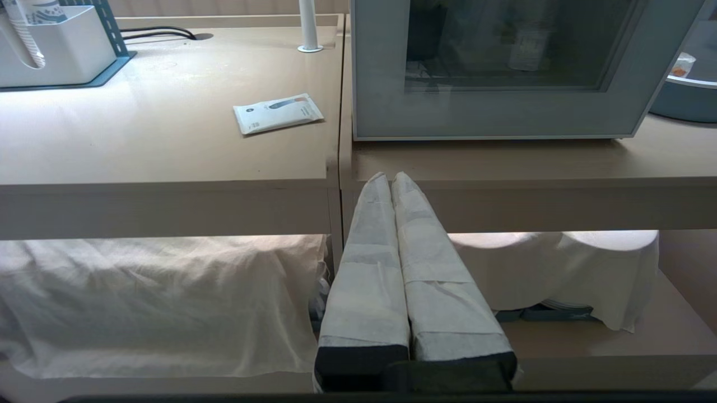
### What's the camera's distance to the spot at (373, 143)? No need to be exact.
Roughly 51cm from the viewpoint.

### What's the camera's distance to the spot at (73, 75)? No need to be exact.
Roughly 65cm from the viewpoint.

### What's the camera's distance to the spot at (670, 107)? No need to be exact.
Roughly 56cm from the viewpoint.

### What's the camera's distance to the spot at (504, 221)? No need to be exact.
Roughly 50cm from the viewpoint.

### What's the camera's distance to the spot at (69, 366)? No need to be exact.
Roughly 78cm from the viewpoint.

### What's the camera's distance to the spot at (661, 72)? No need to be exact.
Roughly 43cm from the viewpoint.

